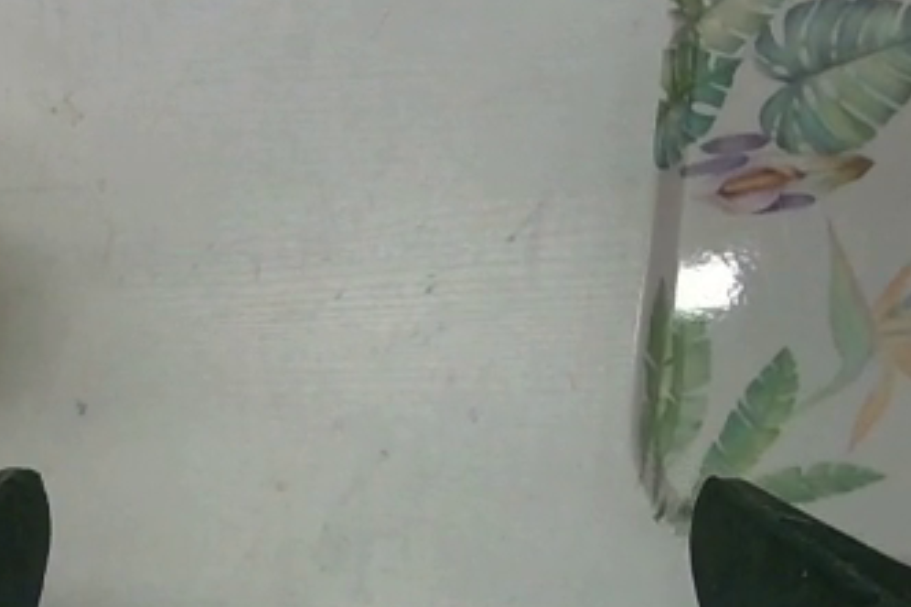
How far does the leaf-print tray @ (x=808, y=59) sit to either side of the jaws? 150 mm right
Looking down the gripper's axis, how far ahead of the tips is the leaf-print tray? 241 mm
